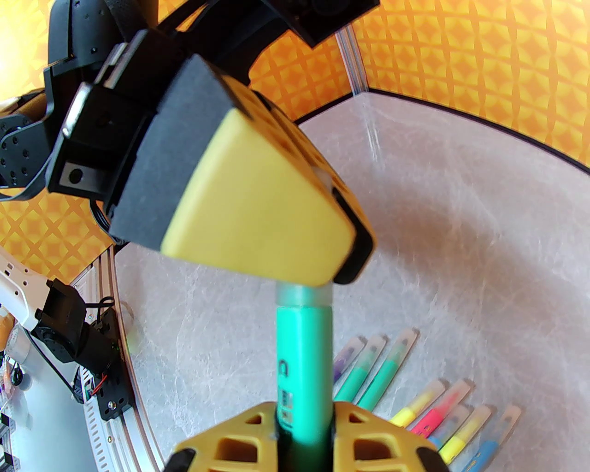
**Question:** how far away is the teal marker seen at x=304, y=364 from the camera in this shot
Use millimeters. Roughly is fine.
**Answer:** 73mm.

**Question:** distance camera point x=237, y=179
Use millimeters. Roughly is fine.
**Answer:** Approximately 61mm.

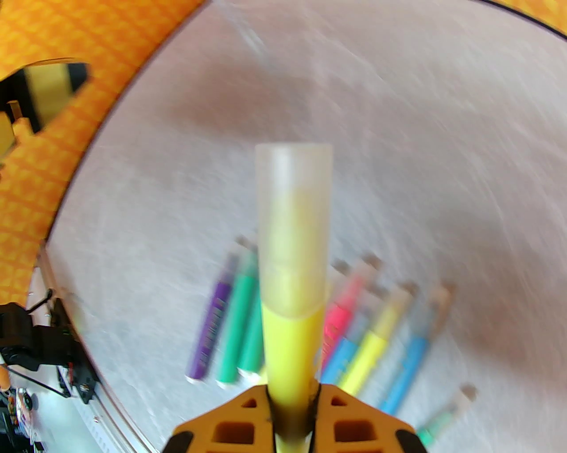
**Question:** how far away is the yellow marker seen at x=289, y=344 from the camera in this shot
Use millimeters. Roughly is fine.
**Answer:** 67mm.

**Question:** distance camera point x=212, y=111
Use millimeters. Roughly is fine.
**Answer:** Approximately 332mm.

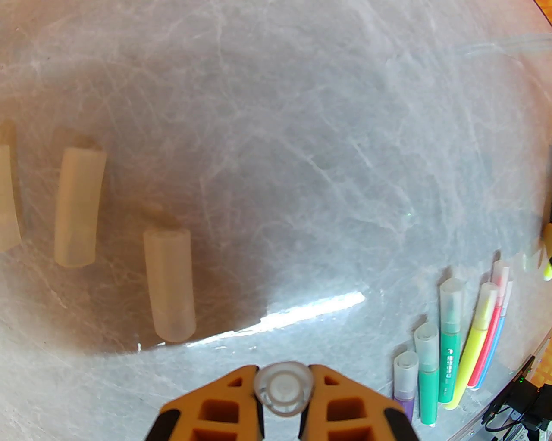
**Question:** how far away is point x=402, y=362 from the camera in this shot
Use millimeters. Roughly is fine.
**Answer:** 148mm.

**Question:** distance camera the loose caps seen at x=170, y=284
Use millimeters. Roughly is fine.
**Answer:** Approximately 86mm.

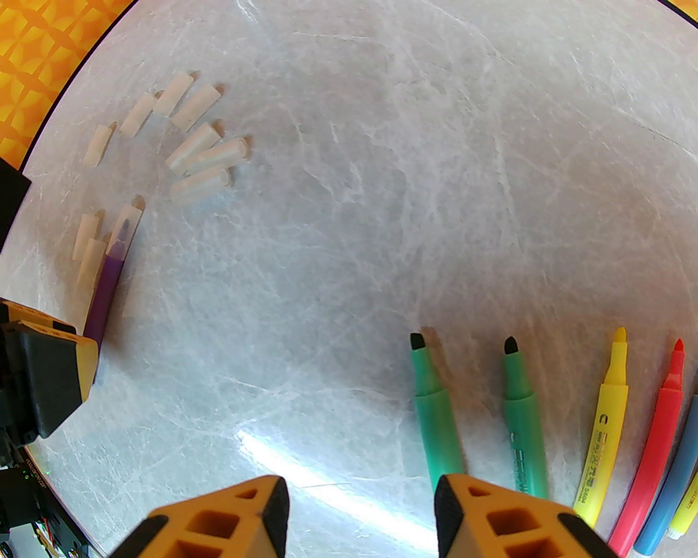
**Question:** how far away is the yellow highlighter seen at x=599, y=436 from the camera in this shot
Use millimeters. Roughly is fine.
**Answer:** 127mm.

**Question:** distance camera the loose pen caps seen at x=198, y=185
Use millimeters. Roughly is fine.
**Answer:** Approximately 201mm.

